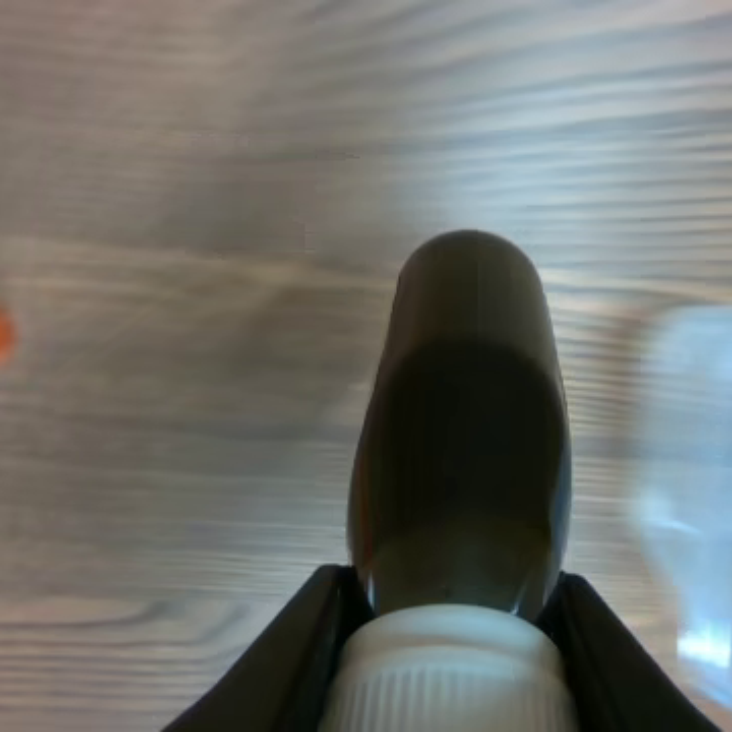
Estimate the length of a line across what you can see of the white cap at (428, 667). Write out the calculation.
Actual span ~ 2.4 cm
Edges: (340, 667), (560, 667)
Span in pixels = 560 - 340 = 220 px
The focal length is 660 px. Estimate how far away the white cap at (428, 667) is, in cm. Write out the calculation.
Depth = focal length * actual span / span in pixels = 660 * 2.4 / 220 = 7.2 cm
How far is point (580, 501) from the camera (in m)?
0.304
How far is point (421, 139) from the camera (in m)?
0.261
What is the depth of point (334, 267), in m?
0.271
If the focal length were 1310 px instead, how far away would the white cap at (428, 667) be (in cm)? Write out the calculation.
Depth = focal length * actual span / span in pixels = 1310 * 2.4 / 220 = 14.3 cm
